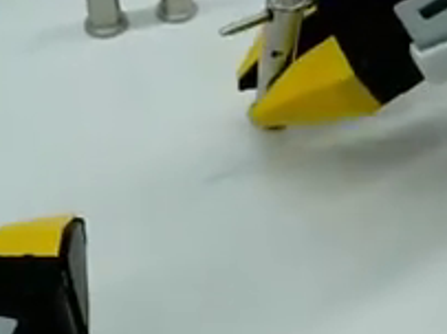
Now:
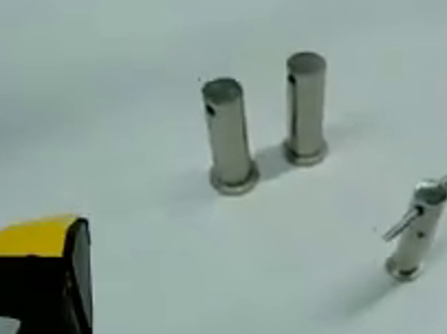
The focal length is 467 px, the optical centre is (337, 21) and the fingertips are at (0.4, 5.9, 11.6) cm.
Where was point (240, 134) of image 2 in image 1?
out of view
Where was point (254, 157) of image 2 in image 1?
[125, 8]
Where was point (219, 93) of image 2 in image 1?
out of view
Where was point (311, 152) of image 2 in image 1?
[180, 11]
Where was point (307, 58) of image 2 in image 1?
out of view
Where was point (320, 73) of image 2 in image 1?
out of view
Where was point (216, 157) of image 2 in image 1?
[89, 1]
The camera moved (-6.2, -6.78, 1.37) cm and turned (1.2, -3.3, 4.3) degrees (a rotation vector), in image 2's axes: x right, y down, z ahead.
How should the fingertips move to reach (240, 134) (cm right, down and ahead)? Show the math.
Match in image 1: out of view, so can't triangulate
Depth ≈ 21.7 cm
Right of the camera ≈ -4.7 cm
Down from the camera ≈ 5.5 cm
Offset = (right, down, depth) − fingertips = (-4.7, 5.5, 21.7) − (0.4, 5.9, 11.6) = (-5.1, -0.4, 10.1) cm
Would closing now pinch that exact spot? no
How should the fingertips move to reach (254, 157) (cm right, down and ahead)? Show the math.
Match in image 1: (125, 8)
Lens distortion: significant, but it mostly cancels in the depth
Corrected for the turn = (125, 8) rotated by (-1.2, 3.3, -4.3) degrees = (157, 33)
Shift in y = 33 − 157 = -124 px
Pixels from centre = 33 − 21 = 12 px
Depth = (focal length × move down − pixels from centre × move ahead) ÷ shift = (467 × (-6.78) − 12 × 1.37) ÷ (-124) = (-3166.26 − 16.44) ÷ (-124) = -3182.7 ÷ (-124) = 25.7 cm
Right of the camera ≈ -4.8 cm
Down from the camera ≈ 7.8 cm
Offset = (right, down, depth) − fingertips = (-4.8, 7.8, 25.7) − (0.4, 5.9, 11.6) = (-5.2, 1.9, 14.1) cm
Would closing now pinch that exact spot? no
